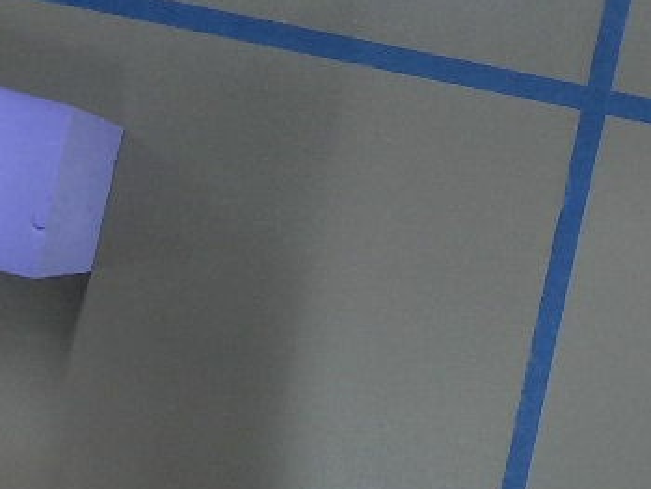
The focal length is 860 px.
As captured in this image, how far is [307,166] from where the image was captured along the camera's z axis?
354 millimetres

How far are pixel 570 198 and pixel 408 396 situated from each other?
106 millimetres

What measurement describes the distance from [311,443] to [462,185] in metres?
0.124

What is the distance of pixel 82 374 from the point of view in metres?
0.360

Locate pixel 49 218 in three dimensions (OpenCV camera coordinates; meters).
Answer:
(-0.093, -0.009, 0.299)

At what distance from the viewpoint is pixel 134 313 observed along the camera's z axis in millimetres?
358

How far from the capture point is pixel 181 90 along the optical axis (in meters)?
0.356

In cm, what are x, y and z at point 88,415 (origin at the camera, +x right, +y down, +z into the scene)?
(-9.8, 7.1, 36.0)

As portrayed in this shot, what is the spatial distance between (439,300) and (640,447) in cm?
10.5

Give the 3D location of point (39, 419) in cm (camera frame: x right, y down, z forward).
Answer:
(-11.7, 7.2, 36.1)

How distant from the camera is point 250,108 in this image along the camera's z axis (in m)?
0.355

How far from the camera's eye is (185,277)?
0.357 m

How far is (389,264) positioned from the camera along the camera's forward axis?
1.158 feet

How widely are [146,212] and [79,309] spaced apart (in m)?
0.048

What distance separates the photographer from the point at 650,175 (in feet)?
1.138

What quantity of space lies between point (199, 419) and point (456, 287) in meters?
0.120

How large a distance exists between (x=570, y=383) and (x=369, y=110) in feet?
0.461

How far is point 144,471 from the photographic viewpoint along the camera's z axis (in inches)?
14.15
